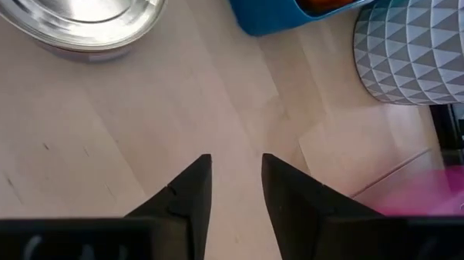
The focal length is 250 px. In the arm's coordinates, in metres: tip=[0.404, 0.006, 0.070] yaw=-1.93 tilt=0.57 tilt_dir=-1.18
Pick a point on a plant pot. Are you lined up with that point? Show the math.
Plant pot: pixel (410, 54)
Spot straight below the gripper: (182, 149)
Error right in the image ≈ 0.203 m
Error up in the image ≈ 0.084 m
Image right, in the arm's axes = (cos(yaw), sin(yaw)) = (cos(-1.93), sin(-1.93)) = (-0.352, -0.936)
Image up, in the arm's axes = (-sin(yaw), cos(yaw)) = (0.936, -0.352)
Move = error right × image right + error up × image up = 0.203 × (-0.352, -0.936) + 0.084 × (0.936, -0.352) = (0.007, -0.220) m
Goal = tip + move = (0.404, 0.006) + (0.007, -0.220) = (0.411, -0.214) m
Length of the move = √(0.007² + (-0.220)²) = 0.220 m
Lined up (within 0.02 m)? 0.220 ≥ 0.02, so no
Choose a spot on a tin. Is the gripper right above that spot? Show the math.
Tin: pixel (79, 15)
Spot straight below the gripper: (182, 149)
Error right in the image ≈ -0.069 m
Error up in the image ≈ 0.086 m
Image right, in the arm's axes = (cos(yaw), sin(yaw)) = (cos(-1.93), sin(-1.93)) = (-0.352, -0.936)
Image up, in the arm's axes = (-sin(yaw), cos(yaw)) = (0.936, -0.352)
Move = error right × image right + error up × image up = -0.069 × (-0.352, -0.936) + 0.086 × (0.936, -0.352) = (0.105, 0.034) m
Goal = tip + move = (0.404, 0.006) + (0.105, 0.034) = (0.509, 0.040) m
Length of the move = √(0.105² + 0.034²) = 0.110 m
Lined up (within 0.02 m)? 0.110 ≥ 0.02, so no
